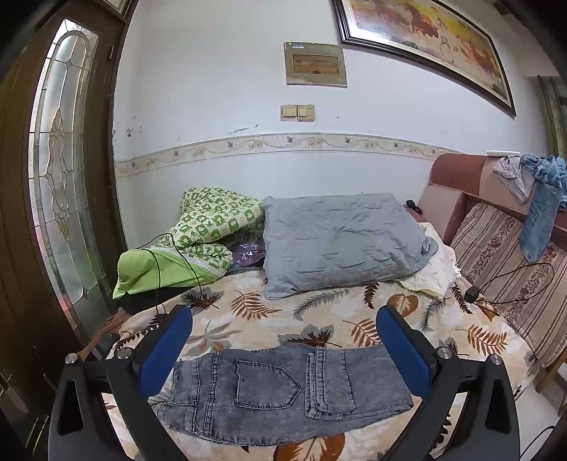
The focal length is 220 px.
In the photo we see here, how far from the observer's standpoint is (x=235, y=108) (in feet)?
3.089

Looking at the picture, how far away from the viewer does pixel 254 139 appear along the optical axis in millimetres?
1001

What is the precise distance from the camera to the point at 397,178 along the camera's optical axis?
1.090 m

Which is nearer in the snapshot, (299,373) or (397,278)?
(299,373)

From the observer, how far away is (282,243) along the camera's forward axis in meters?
0.765

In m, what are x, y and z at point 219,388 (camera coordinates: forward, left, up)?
(0.313, 0.112, -0.255)

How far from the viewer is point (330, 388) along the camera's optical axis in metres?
0.344

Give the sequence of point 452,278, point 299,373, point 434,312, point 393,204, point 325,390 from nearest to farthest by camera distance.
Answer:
point 325,390
point 299,373
point 434,312
point 452,278
point 393,204

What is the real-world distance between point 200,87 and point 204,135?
295mm

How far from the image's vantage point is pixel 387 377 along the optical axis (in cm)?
34.6

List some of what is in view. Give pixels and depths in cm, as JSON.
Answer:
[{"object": "bed", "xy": [354, 319], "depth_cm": 57.8}, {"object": "pants", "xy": [284, 387], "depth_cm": 35.8}]

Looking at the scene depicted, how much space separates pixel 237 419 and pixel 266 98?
4.033 feet

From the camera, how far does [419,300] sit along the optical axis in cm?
61.9

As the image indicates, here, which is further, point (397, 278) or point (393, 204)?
point (393, 204)

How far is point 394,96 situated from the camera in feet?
3.037

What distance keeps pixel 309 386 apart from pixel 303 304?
323mm

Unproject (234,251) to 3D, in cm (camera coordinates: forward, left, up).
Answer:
(90.4, 20.1, -2.9)

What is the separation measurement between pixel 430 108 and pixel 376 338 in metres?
1.378
